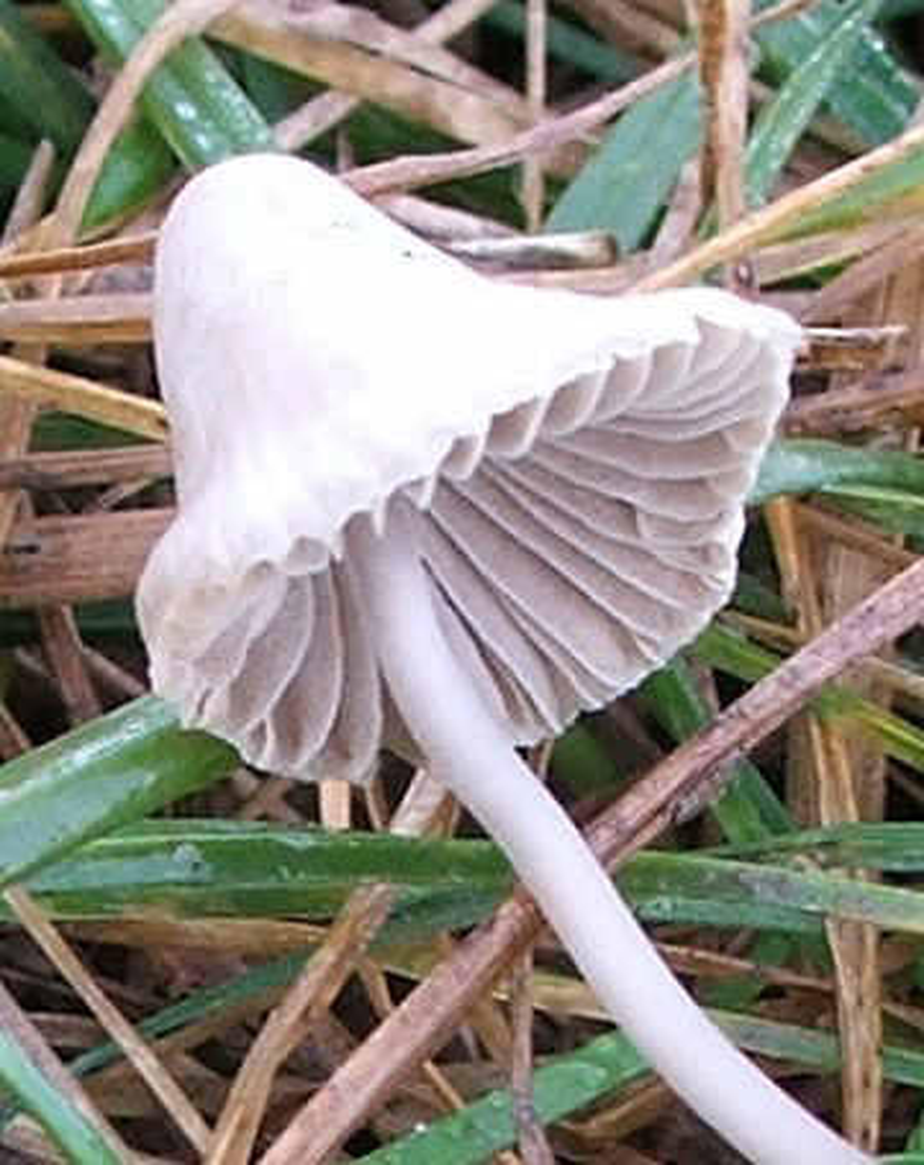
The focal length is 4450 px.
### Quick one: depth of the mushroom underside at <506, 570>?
16.6 centimeters

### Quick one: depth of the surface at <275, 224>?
15.0 centimeters

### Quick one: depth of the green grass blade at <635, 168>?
19.6 centimeters

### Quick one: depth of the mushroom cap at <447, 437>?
14.0 centimeters

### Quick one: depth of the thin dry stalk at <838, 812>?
18.0 centimeters

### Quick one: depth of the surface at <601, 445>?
15.8 centimeters

